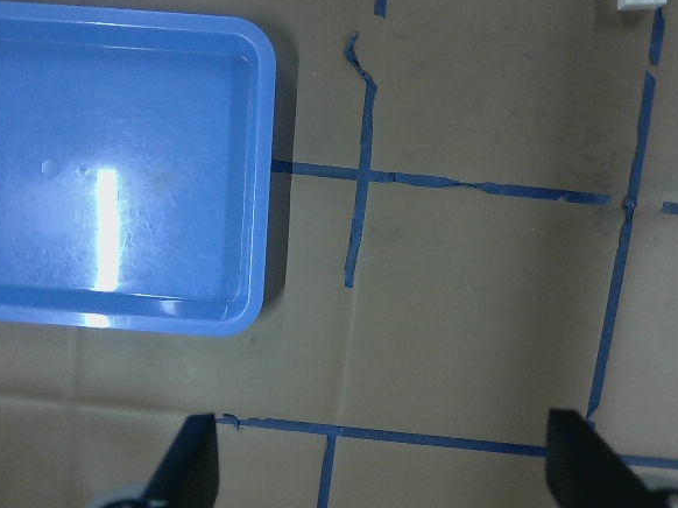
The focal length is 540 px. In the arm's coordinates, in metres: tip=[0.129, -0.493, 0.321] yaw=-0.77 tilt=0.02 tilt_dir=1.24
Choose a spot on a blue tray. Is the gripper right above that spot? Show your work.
Blue tray: at (118, 126)
Going straight down, the gripper lands at: (357, 267)
Offset right in the picture ≈ -0.207 m
Offset up in the picture ≈ 0.128 m
Picture right, in the arm's axes = (cos(yaw), sin(yaw)) = (cos(-0.77), sin(-0.77)) = (0.718, -0.696)
Picture up, in the arm's axes = (-sin(yaw), cos(yaw)) = (0.696, 0.718)
Move = offset right · picture right + offset up · picture up = -0.207 · (0.718, -0.696) + 0.128 · (0.696, 0.718) = (-0.060, 0.236) m
Target = tip + move = (0.129, -0.493) + (-0.060, 0.236) = (0.069, -0.257) m
Distance to move = √((-0.060)² + 0.236²) = 0.244 m
Lined up (within 0.02 m)? 0.244 ≥ 0.02, so no
